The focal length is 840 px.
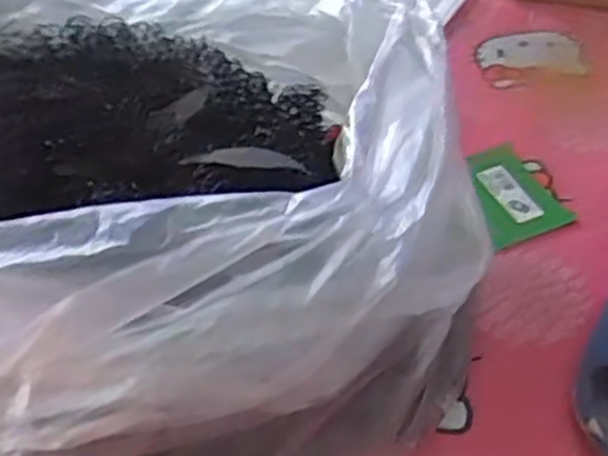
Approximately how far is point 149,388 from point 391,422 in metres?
0.120

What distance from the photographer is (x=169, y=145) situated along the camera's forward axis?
359 millimetres

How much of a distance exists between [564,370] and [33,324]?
0.911ft

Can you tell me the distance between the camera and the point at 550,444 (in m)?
0.408

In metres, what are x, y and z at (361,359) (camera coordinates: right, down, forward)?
(0.022, 0.051, 0.328)

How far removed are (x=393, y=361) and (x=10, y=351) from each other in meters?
0.148

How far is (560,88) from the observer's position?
60.4 centimetres

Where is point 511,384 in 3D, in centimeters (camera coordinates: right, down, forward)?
(10.6, 8.0, 43.3)

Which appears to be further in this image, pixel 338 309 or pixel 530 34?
pixel 530 34

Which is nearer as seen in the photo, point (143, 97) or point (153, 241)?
point (153, 241)

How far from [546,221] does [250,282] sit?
268 millimetres

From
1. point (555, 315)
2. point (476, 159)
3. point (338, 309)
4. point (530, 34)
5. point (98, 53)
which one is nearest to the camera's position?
point (338, 309)

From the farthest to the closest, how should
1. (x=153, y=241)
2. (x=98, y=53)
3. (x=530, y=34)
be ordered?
(x=530, y=34), (x=98, y=53), (x=153, y=241)

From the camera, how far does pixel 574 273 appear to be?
0.478 meters

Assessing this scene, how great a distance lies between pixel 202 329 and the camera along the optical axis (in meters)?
0.297

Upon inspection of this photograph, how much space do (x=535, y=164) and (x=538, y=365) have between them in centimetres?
15.9

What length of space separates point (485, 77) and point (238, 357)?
38.9 cm

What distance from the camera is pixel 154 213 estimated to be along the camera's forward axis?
282 mm

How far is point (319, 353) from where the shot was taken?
316mm

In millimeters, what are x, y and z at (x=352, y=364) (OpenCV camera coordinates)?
(19, 53, 326)

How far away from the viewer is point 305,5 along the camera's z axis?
1.525ft

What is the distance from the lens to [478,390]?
1.414 ft

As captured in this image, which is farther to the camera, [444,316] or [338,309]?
[444,316]
